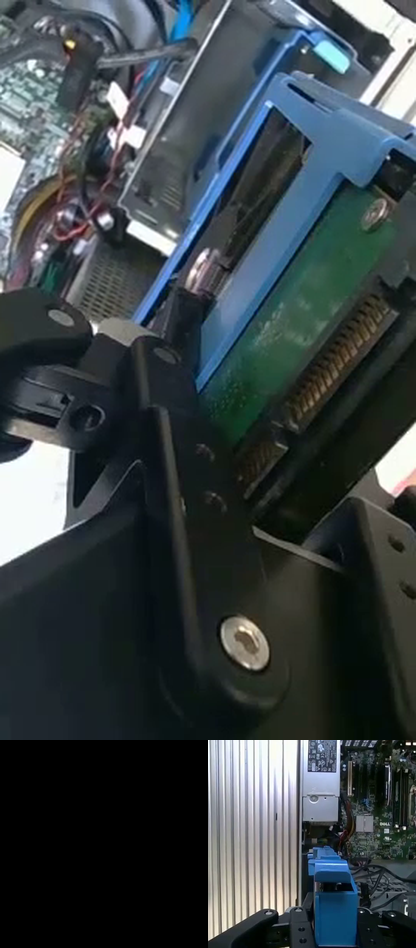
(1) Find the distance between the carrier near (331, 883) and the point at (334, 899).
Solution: 0.9 cm
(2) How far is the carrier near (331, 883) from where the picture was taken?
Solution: 10.1 cm
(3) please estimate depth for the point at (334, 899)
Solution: 9.7 cm
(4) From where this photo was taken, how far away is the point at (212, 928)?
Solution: 47.7 cm
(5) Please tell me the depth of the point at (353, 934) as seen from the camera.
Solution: 9.6 cm
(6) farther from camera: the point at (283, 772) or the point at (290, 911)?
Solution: the point at (283, 772)
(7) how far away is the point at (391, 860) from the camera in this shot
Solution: 46.8 cm
